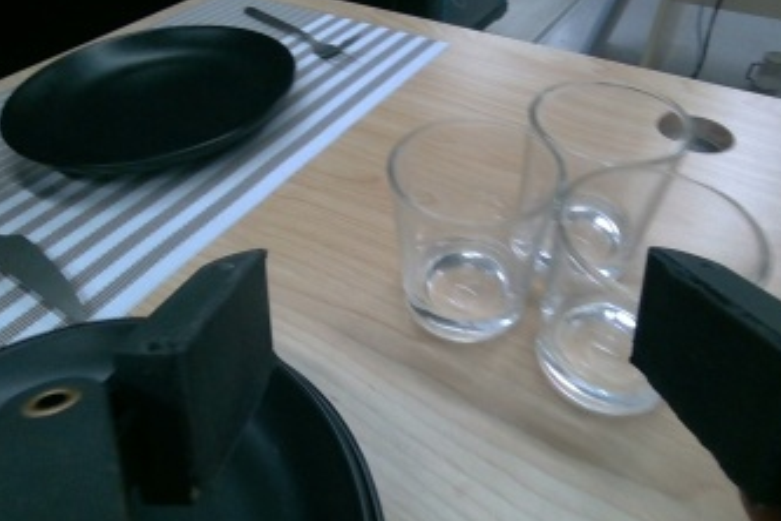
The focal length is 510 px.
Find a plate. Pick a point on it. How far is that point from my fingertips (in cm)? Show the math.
Where the fingertips would meet: pixel (451, 278), depth ~ 11.2 cm
Plate: pixel (144, 102), depth ~ 40.8 cm
Forward = object depth - fingertip depth = 40.8 - 11.2 = 29.6 cm
Right of the fingertips ~ -22.3 cm
Down from the fingertips ~ -12.4 cm
Distance = sqrt(forward**2 + right**2 + down**2) = sqrt(29.6**2 + (-22.3)**2 + (-12.4)**2) = 39.1 cm
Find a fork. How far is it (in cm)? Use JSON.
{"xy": [324, 50], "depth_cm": 47.9}
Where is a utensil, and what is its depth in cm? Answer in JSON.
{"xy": [10, 252], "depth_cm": 29.6}
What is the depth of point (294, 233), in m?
0.31
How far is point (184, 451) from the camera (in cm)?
6.6
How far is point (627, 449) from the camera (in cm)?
21.2
